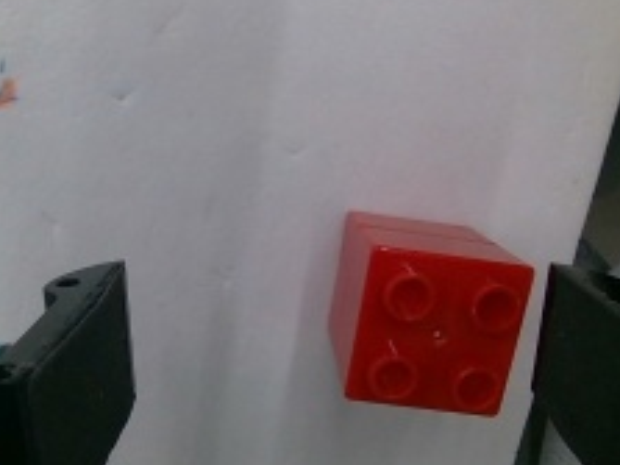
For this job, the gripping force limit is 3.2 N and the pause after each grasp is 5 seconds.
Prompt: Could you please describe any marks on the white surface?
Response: The white surface has a few small dents and scuffs.

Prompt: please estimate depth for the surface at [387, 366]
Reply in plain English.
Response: 11.9 cm, roughly.

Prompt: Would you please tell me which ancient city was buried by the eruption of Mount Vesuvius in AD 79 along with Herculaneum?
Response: Pompeii was buried along with Herculaneum.

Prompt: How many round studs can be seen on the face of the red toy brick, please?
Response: There are four round studs.

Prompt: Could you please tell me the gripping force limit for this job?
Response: The gripping force limit is 3.2 N.

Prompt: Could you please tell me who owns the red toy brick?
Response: I can't tell from the photo.

